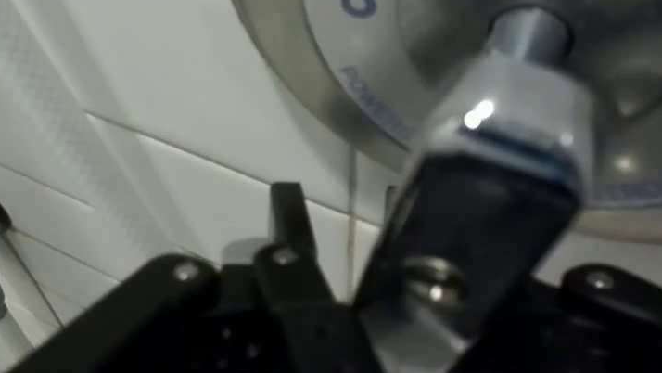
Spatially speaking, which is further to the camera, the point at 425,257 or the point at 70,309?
the point at 70,309

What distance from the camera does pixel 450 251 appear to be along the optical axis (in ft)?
0.293

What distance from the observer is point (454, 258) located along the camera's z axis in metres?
0.090

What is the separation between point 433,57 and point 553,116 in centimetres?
5.9

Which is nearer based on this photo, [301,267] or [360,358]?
[360,358]

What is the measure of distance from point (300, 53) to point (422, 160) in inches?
3.06

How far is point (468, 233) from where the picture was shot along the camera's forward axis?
8.5 cm

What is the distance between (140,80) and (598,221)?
5.24 inches

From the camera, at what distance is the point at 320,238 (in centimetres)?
23.0

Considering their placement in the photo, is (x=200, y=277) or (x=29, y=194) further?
(x=29, y=194)

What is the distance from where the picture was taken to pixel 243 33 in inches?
6.73

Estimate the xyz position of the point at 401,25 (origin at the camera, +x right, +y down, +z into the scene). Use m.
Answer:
(0.013, -0.031, 0.131)

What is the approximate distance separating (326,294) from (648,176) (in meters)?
0.065

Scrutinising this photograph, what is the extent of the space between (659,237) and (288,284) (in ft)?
0.267

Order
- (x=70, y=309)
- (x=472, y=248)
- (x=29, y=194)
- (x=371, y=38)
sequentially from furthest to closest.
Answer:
(x=70, y=309) → (x=29, y=194) → (x=371, y=38) → (x=472, y=248)

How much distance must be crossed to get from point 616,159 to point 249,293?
73 mm

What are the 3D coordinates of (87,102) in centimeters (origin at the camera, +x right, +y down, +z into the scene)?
(-8.6, -3.0, 23.0)

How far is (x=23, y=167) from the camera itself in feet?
1.025

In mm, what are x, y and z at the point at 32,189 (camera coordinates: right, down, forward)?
(-151, 2, 328)

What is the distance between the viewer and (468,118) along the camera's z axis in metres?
0.076

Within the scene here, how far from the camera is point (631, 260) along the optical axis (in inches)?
7.10

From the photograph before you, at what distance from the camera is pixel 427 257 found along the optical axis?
9.3 centimetres

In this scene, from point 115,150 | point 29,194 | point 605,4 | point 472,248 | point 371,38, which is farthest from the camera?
point 29,194
